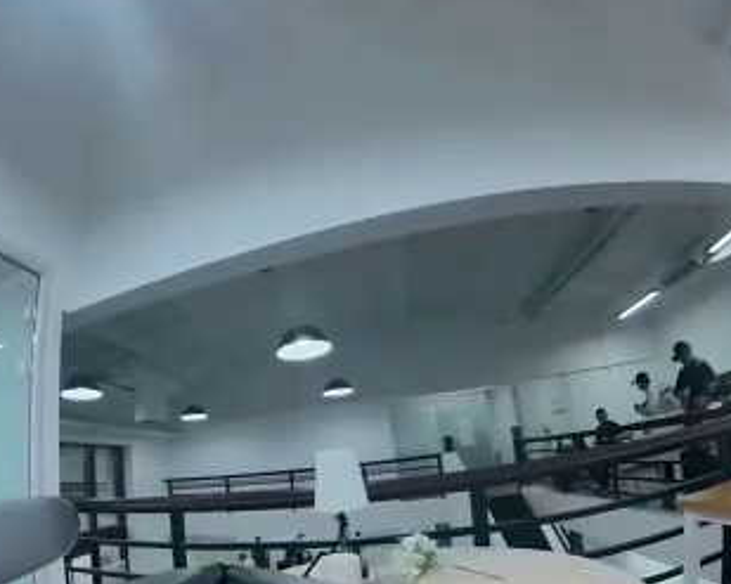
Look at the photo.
- Which lies at a shorter distance from the camera: the point at (105, 308) or the point at (145, 412)?
(A) the point at (145, 412) (B) the point at (105, 308)
- B
- Looking at this photo, is the point at (119, 161) farther from the camera than the point at (427, 211)?
(A) Yes (B) No
- A
- How far is the point at (83, 268) from me, looking through this camera?
(A) 475 cm (B) 112 cm (C) 181 cm (D) 293 cm
- C
- Find the depth of the point at (79, 242).
(A) 668 cm (B) 192 cm (C) 358 cm (D) 103 cm
- B
- Checking: how far is the point at (121, 256) from my camera right now?
(A) 181 cm (B) 254 cm
- A
